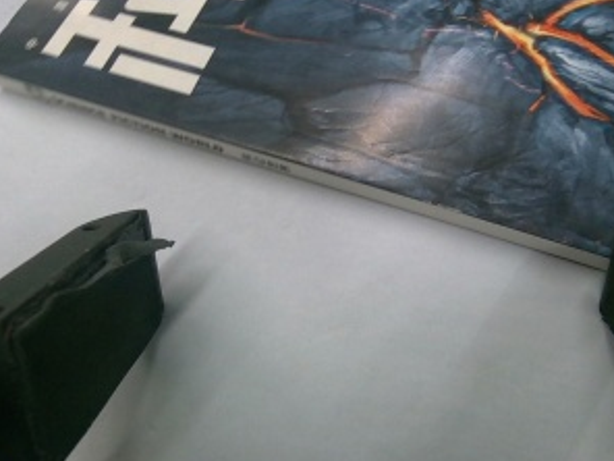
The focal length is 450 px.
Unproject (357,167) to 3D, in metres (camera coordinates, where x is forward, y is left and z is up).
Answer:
(0.100, -0.011, 0.014)

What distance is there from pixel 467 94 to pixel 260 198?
0.055m

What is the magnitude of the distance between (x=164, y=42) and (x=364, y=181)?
6.3 centimetres

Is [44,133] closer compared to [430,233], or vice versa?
[430,233]

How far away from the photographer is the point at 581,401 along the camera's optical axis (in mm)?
82

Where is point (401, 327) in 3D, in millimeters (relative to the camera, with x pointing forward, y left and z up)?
(91, -20, -20)

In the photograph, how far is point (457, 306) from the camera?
0.092 meters

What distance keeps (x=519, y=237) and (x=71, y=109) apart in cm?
11.4

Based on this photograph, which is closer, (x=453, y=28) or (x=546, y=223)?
(x=546, y=223)

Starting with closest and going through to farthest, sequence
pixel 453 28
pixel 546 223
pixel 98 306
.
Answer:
pixel 98 306, pixel 546 223, pixel 453 28

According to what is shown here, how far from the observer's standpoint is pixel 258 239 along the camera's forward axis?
0.335 feet

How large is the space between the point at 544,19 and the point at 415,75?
0.039m

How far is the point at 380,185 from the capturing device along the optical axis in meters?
0.098

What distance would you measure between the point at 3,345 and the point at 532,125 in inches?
4.09

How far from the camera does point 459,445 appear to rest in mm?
82

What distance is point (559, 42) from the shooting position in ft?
0.349

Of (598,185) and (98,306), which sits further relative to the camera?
(598,185)

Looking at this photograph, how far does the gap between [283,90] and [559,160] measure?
65 millimetres

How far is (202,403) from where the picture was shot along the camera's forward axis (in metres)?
0.090

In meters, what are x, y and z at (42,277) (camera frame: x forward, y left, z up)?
(0.065, 0.036, -0.006)

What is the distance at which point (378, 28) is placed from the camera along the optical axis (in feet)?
0.369

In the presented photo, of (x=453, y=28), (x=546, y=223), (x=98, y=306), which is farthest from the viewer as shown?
(x=453, y=28)

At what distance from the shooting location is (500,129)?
99 mm
